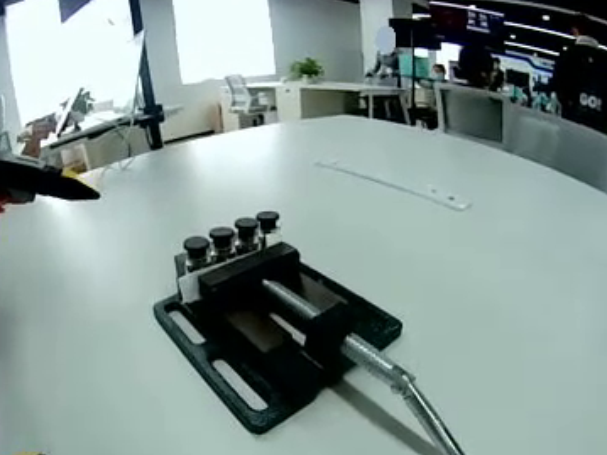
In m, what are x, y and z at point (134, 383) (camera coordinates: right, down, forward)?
(-0.112, 0.103, 0.205)

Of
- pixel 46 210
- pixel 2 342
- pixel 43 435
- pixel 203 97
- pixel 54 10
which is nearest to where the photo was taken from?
pixel 43 435

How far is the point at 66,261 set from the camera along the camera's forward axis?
0.36 m

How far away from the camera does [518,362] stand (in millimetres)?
224

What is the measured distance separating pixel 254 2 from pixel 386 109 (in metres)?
2.71

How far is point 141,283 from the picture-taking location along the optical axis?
12.43 inches

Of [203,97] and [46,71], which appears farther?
[203,97]

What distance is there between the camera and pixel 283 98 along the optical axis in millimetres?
4262

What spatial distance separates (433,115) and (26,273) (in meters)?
4.51

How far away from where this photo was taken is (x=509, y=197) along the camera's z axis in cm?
55.9

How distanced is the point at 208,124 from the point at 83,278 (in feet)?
16.90

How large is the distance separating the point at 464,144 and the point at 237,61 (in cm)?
487.0

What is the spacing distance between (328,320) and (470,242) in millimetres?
267

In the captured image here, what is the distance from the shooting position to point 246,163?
0.69m

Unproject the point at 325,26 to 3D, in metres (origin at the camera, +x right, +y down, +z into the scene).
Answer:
(0.526, -3.616, 5.711)

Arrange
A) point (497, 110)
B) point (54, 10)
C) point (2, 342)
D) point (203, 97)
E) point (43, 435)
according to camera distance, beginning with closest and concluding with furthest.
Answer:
point (43, 435), point (2, 342), point (497, 110), point (54, 10), point (203, 97)

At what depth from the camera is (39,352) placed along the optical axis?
222 mm

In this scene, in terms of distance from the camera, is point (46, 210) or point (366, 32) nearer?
point (46, 210)

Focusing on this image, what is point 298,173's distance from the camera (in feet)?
2.05

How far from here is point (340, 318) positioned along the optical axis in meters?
0.20

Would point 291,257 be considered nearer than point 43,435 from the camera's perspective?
No

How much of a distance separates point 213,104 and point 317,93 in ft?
5.64

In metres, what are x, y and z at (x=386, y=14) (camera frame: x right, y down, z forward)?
(1.552, -3.716, 5.325)
